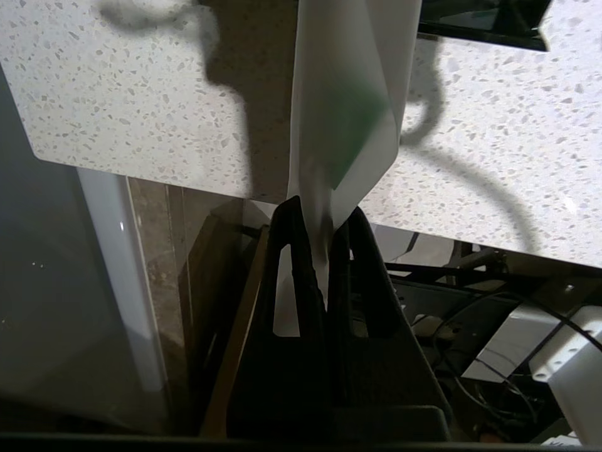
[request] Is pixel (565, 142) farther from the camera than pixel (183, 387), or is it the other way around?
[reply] pixel (183, 387)
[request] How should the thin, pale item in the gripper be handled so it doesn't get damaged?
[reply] Hold it with a light, steady grip and avoid creasing or tugging it.
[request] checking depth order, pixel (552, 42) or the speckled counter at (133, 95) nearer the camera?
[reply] pixel (552, 42)
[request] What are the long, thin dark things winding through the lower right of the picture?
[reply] Black cables
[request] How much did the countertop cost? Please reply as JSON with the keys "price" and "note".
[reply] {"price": null, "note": "The photo doesn't show what the countertop cost, so I can't tell."}
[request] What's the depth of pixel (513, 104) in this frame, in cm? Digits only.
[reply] 21.9
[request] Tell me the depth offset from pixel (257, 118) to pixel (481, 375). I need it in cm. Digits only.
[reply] 24.3
